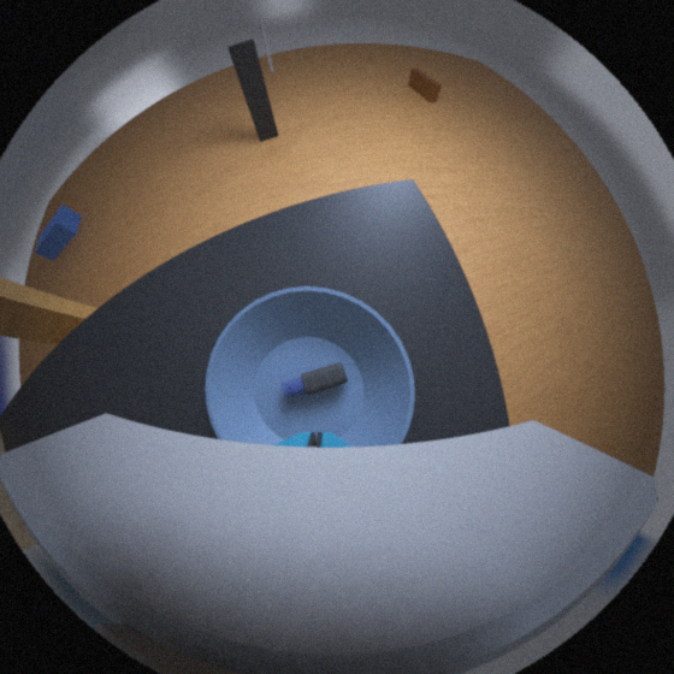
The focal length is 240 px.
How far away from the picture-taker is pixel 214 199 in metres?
1.15

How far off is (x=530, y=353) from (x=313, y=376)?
1.38m

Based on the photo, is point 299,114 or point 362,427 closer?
point 362,427

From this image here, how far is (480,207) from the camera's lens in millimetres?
1113

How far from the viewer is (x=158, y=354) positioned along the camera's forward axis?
0.18 metres

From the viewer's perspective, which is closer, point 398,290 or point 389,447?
point 389,447

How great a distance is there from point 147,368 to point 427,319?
0.851 ft

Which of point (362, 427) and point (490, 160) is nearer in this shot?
point (362, 427)

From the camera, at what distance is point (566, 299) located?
1.04 m

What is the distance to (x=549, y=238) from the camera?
3.579ft

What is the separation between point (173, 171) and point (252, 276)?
200.2 cm

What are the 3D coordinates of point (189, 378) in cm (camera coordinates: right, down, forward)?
(-12.7, 3.6, 17.5)

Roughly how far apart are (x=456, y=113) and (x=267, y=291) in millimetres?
2534

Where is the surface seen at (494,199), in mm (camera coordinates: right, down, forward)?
(1027, -901, 1124)

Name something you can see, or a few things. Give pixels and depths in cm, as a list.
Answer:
- plate (297, 347): 17.3 cm
- plug (315, 380): 15.8 cm

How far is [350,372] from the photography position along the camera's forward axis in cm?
17.0

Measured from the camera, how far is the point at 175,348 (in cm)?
17.8

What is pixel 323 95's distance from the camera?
128.6 cm
